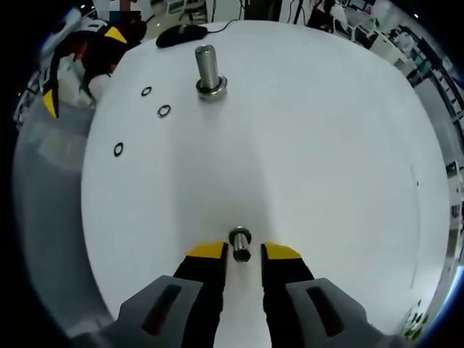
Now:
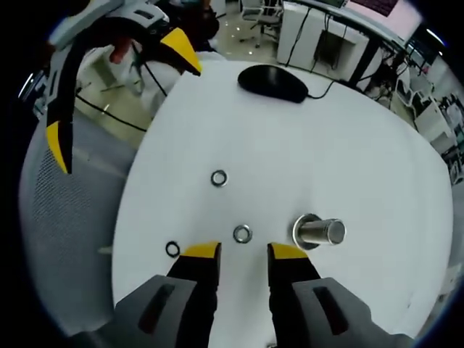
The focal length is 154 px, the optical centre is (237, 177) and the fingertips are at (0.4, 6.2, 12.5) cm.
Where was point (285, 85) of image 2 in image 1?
[191, 32]
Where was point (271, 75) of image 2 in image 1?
[181, 30]
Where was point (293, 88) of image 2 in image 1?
[196, 31]
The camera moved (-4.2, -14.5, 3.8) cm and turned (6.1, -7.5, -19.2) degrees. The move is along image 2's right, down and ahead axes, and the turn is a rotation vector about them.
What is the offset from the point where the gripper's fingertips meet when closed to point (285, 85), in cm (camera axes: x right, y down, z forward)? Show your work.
Same point in image 1: (191, 32)
Lens distortion: too large to triangulate
Estimated depth ~ 19.2 cm
Right of the camera ~ 7.0 cm
Down from the camera ~ -13.5 cm
From the fingertips = (right, down, depth) - fingertips = (7.0, -13.5, 19.2) - (0.4, 6.2, 12.5) = (6.6, -19.7, 6.7) cm
If I closed now, would that point be between the fingertips? no
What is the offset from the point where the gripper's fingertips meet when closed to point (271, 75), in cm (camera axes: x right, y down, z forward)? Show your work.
Same point in image 1: (181, 30)
Lens distortion: too large to triangulate
Estimated depth ~ 19.0 cm
Right of the camera ~ 5.0 cm
Down from the camera ~ -15.1 cm
From the fingertips = (right, down, depth) - fingertips = (5.0, -15.1, 19.0) - (0.4, 6.2, 12.5) = (4.6, -21.3, 6.5) cm
If I closed now, would that point be between the fingertips? no
